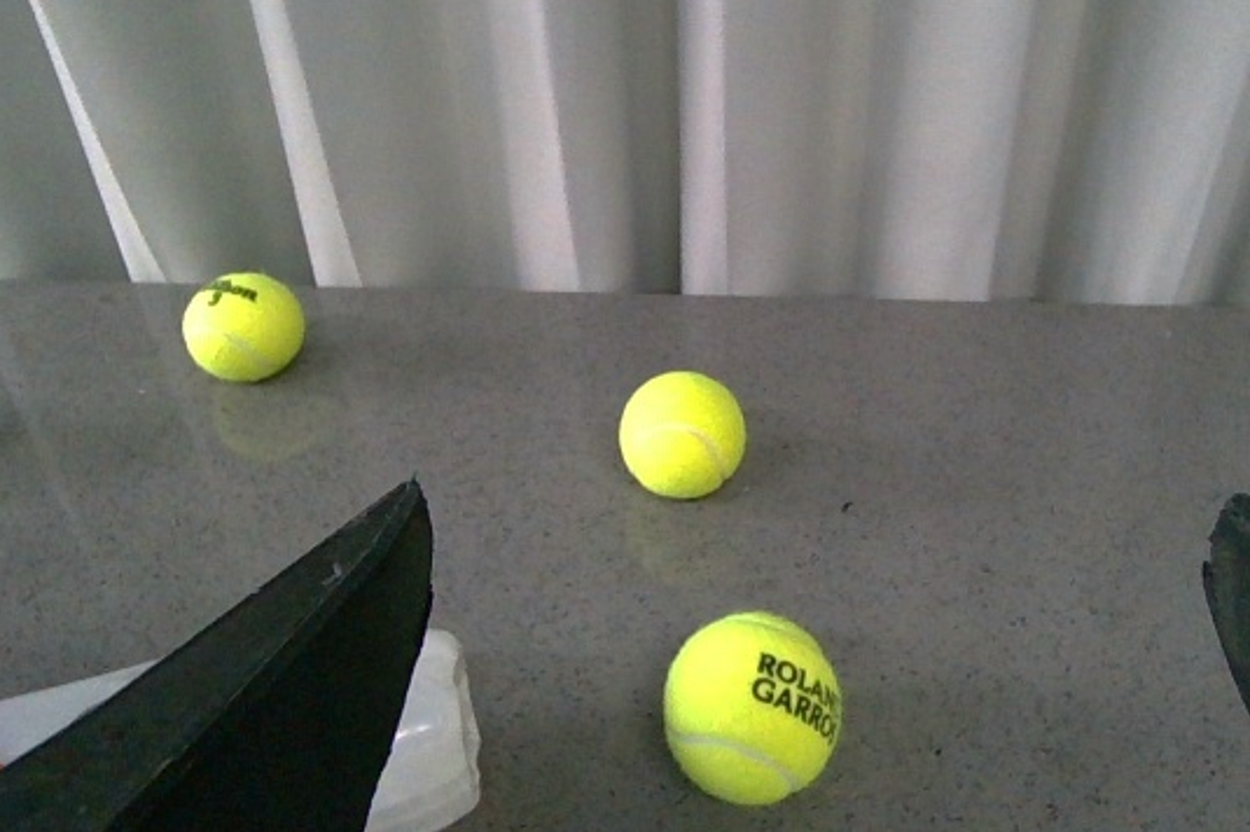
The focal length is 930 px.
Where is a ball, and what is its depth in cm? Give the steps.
Location: (751, 685)
Edges: (709, 625), (791, 790)
Size in the image = √((791 - 709)² + (790 - 625)²) = 184 px
Physical size ≈ 6.5 cm
Distance from the camera = focal length · physical size / size in the image = 930 · 6.5 / 184 = 32.9 cm
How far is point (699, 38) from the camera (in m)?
0.60
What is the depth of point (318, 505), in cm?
49.9
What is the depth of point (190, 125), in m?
0.67
